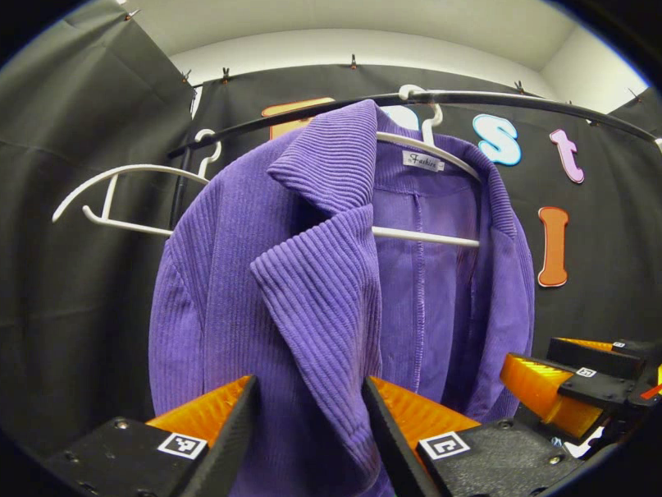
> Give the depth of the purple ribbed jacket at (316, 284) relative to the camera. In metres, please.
Approximately 0.102 metres.
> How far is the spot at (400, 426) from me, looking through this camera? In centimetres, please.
The depth is 7.4 centimetres.
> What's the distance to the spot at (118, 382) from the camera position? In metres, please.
It's 0.409 metres away.
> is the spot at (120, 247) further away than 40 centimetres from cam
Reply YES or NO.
YES
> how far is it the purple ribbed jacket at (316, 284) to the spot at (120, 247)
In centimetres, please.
Looks like 65.4 centimetres.
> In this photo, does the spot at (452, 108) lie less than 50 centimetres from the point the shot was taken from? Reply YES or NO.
NO
